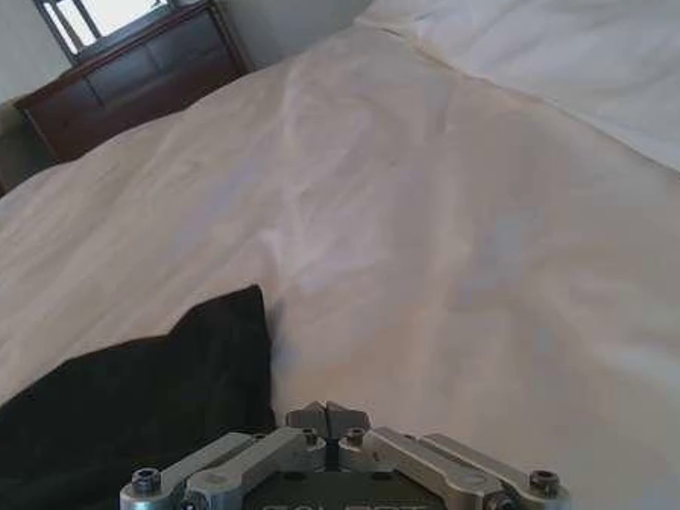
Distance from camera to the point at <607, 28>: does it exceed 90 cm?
No

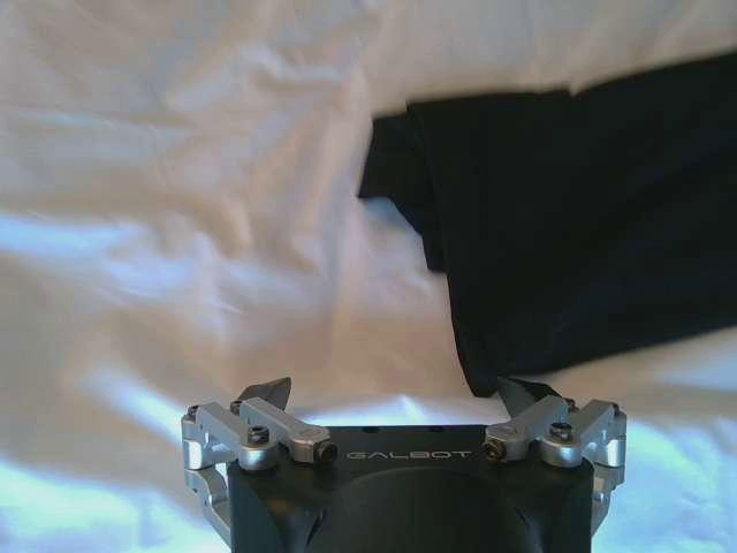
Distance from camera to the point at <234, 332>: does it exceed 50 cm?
No

